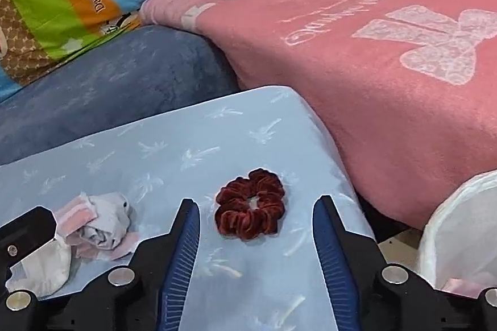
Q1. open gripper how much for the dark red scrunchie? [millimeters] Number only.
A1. 66

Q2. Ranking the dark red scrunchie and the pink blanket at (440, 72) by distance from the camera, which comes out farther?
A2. pink blanket

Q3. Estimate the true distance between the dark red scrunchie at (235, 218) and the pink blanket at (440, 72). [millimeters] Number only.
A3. 313

